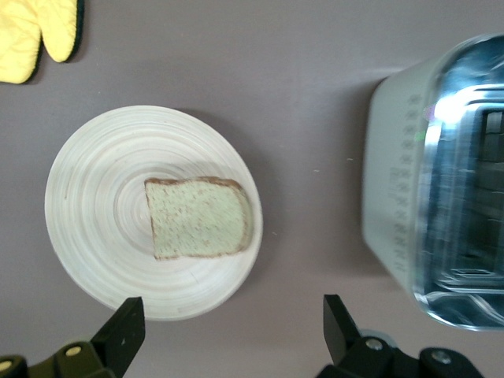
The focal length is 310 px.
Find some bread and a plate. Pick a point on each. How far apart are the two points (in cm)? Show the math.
Bread: at (201, 218), depth ~ 41.6 cm
Plate: at (94, 228), depth ~ 44.8 cm
Offset in the image plane ~ 16.4 cm
Depth offset = 44.8 - 41.6 = 3.2 cm
Distance = sqrt(offset in the image plane**2 + depth offset**2) = sqrt(16.4**2 + 3.2**2) = 16.7 cm
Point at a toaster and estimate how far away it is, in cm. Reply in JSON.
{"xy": [442, 212], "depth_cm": 25.1}
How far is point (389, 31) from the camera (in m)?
0.390
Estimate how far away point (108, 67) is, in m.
0.419
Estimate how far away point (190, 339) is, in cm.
49.0
